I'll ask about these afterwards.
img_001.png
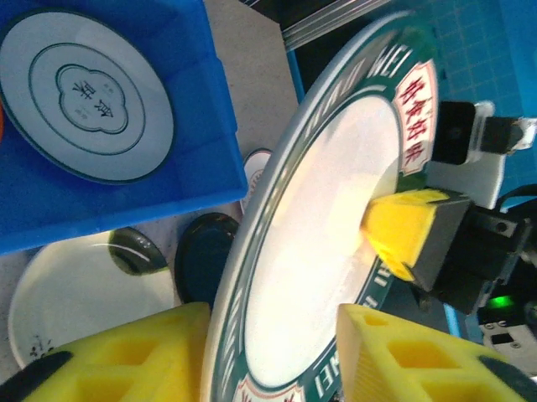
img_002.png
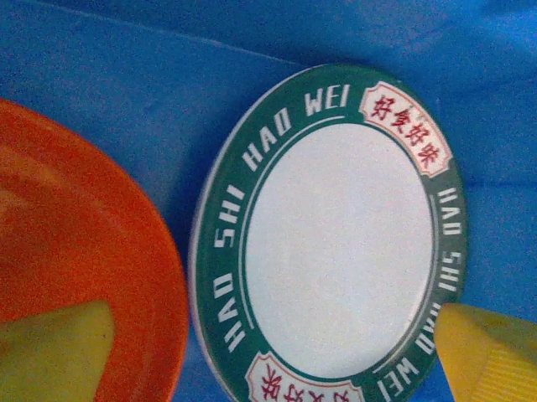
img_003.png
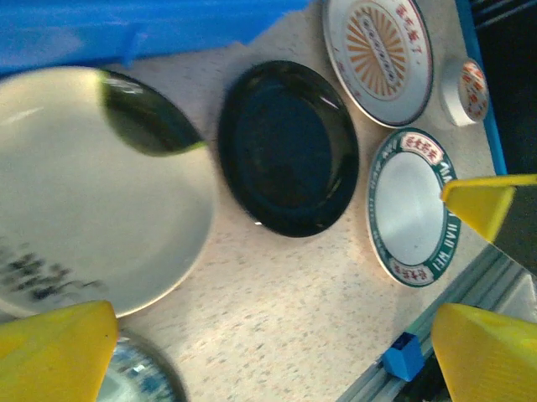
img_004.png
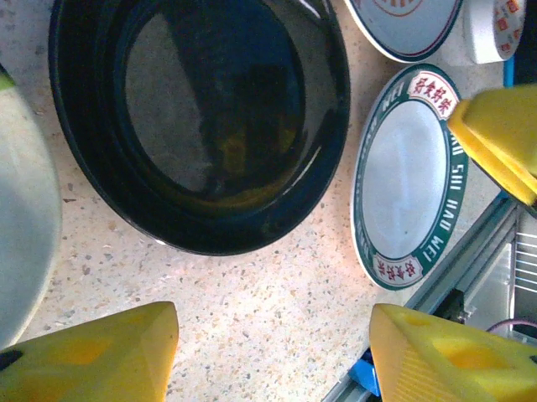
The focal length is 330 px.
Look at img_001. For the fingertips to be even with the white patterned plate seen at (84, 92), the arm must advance 27 cm.
